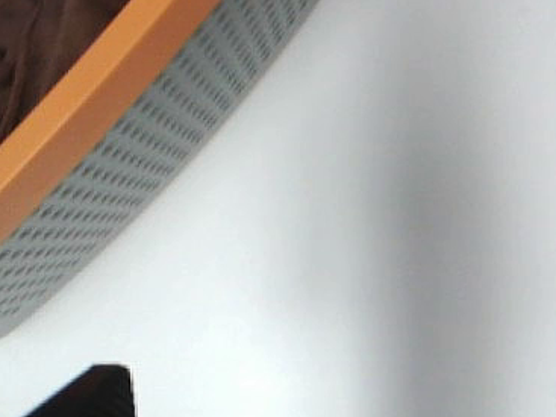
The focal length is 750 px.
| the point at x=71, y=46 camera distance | 319 mm |
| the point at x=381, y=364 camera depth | 382 mm |
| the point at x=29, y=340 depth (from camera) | 400 mm |
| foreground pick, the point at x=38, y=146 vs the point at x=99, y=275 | the point at x=38, y=146 |
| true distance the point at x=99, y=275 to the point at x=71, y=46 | 129 mm |
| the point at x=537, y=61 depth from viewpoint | 383 mm |
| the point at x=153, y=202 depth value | 399 mm |
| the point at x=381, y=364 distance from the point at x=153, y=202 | 145 mm |
